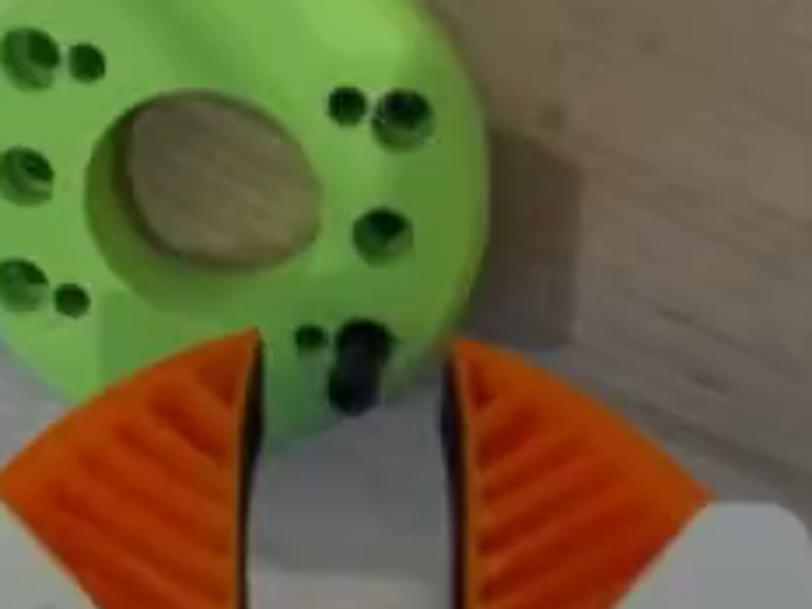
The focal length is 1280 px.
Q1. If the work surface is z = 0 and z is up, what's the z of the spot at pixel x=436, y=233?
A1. ~0.8 inches

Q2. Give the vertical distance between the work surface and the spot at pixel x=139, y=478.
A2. ~4.4 inches

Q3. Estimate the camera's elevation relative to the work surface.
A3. ~8.2 inches

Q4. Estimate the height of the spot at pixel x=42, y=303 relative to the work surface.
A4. ~0.7 inches

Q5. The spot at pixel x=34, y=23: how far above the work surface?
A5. ~0.8 inches

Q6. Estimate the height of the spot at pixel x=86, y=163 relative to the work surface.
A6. ~0.8 inches

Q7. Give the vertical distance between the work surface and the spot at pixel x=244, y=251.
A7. ~0.0 inches

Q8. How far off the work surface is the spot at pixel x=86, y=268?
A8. ~0.8 inches

